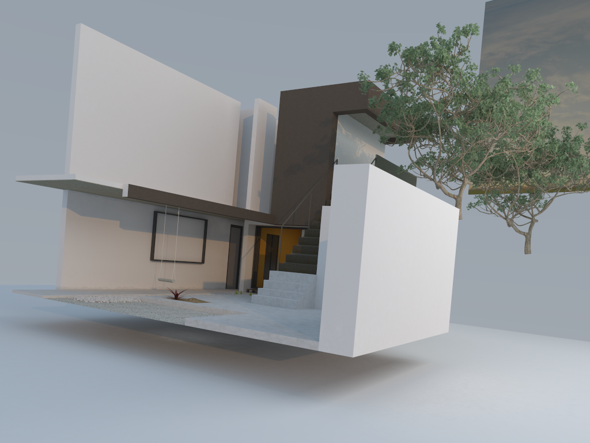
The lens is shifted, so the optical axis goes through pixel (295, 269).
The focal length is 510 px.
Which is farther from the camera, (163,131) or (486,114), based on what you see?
(163,131)

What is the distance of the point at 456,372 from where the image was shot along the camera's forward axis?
916cm

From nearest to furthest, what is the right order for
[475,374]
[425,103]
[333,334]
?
[333,334]
[475,374]
[425,103]

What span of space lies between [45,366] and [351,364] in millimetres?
4885

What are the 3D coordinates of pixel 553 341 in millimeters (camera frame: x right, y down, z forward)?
(7794, 2156, 15343)

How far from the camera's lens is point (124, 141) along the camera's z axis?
12.2 meters

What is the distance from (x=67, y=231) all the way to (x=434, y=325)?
7.98 m

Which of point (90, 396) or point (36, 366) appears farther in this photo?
point (36, 366)

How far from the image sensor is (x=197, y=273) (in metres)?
14.7

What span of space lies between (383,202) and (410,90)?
23.3ft

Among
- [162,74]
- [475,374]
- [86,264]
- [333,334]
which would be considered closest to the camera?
[333,334]

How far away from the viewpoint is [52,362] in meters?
7.33

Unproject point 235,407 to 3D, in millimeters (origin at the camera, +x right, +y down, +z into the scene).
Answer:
(-686, 1599, 5905)

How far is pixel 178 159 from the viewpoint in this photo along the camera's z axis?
13766mm

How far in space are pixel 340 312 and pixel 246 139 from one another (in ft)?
37.3

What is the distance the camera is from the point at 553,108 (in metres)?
21.3

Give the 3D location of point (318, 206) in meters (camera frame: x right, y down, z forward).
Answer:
(0.62, -1.68, 13.62)

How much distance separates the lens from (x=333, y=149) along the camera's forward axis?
13.7 meters

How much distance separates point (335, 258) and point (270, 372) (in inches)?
97.2

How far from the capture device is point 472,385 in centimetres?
817

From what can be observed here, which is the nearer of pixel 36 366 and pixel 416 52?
pixel 36 366

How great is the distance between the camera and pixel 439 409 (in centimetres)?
658

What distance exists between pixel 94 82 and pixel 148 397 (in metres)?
8.33
